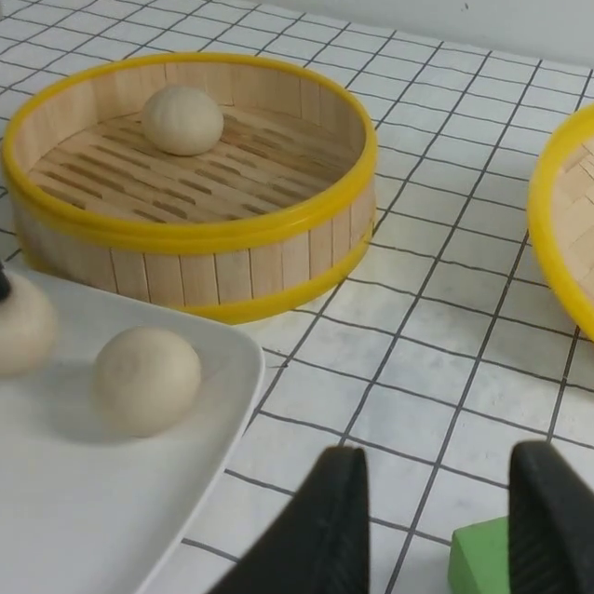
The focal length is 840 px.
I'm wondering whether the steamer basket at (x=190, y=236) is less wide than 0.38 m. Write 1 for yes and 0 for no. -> 1
